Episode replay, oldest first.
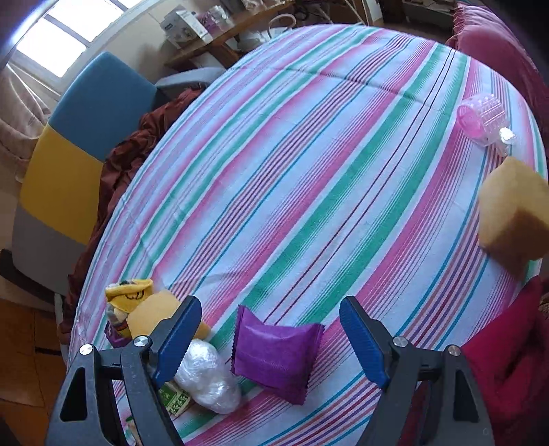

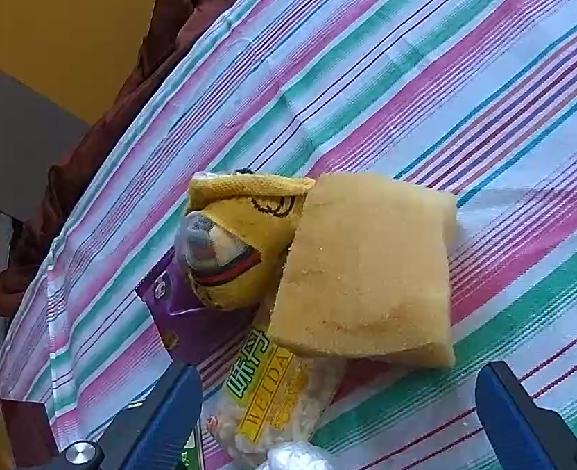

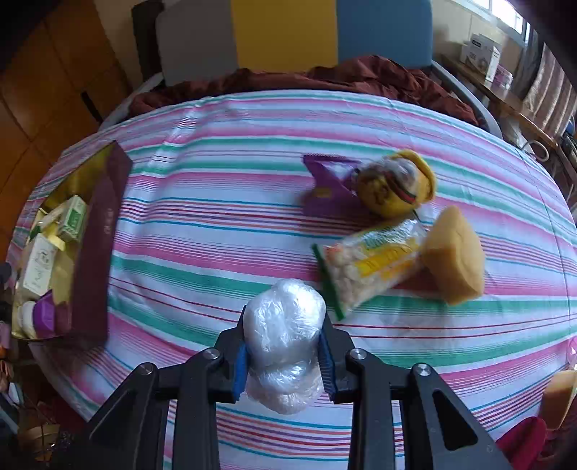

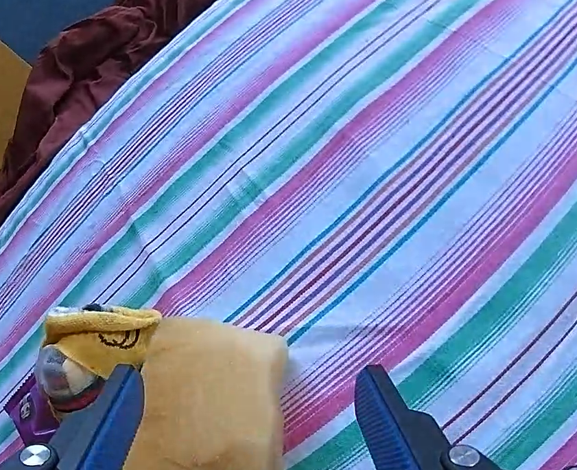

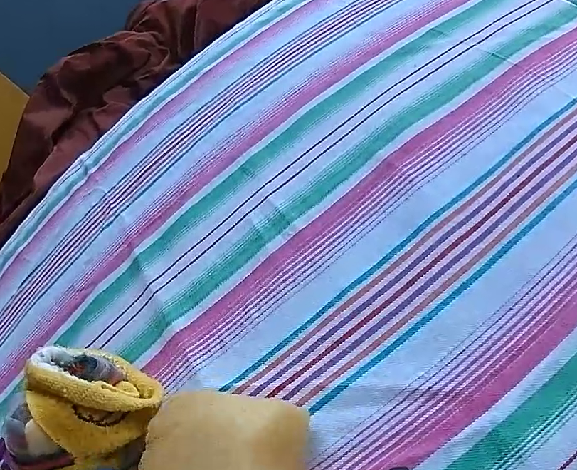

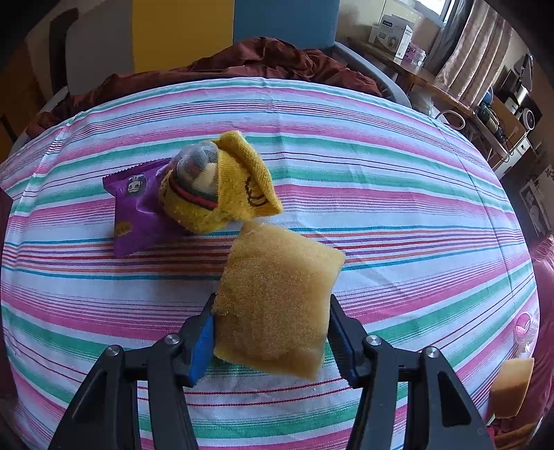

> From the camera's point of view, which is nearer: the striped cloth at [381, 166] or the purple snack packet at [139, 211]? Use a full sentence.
Weighing the striped cloth at [381, 166] against the purple snack packet at [139, 211] for camera distance, the nearer is the purple snack packet.
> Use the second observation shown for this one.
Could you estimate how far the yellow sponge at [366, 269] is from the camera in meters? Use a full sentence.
The camera is separated from the yellow sponge at [366, 269] by 0.132 metres.
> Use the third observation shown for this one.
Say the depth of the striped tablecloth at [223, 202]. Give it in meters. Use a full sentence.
The estimated depth of the striped tablecloth at [223, 202] from the camera is 0.212 metres.
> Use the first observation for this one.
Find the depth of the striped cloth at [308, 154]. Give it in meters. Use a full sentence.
As far as I can tell, the striped cloth at [308, 154] is 0.180 metres from the camera.
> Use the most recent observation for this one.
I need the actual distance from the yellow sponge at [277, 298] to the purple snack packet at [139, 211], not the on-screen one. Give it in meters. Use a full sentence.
The direct distance between the yellow sponge at [277, 298] and the purple snack packet at [139, 211] works out to 0.095 metres.
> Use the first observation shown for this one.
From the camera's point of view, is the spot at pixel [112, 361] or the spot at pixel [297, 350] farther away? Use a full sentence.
Of the two, the spot at pixel [297, 350] and the spot at pixel [112, 361], the farther is the spot at pixel [297, 350].
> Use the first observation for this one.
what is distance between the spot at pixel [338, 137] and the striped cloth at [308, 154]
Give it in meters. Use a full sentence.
The estimated distance from the striped cloth at [308, 154] to the spot at pixel [338, 137] is 0.033 metres.
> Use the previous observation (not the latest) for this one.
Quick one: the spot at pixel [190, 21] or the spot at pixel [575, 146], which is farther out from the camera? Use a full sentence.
Looking at the spot at pixel [575, 146] and the spot at pixel [190, 21], the one further back is the spot at pixel [190, 21].
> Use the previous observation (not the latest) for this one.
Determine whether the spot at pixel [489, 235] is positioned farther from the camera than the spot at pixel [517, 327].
yes
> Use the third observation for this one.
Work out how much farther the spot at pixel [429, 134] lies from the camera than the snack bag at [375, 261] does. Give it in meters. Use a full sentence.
From the viewpoint, the spot at pixel [429, 134] is farther than the snack bag at [375, 261] by approximately 0.094 metres.
